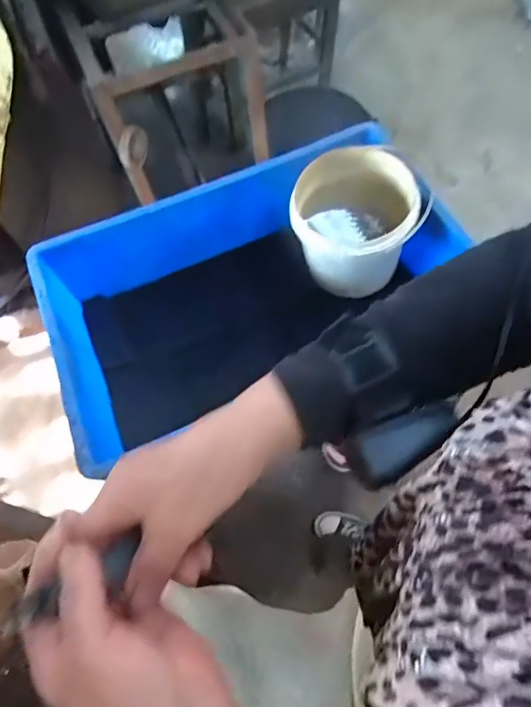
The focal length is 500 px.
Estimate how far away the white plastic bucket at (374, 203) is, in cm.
67.8
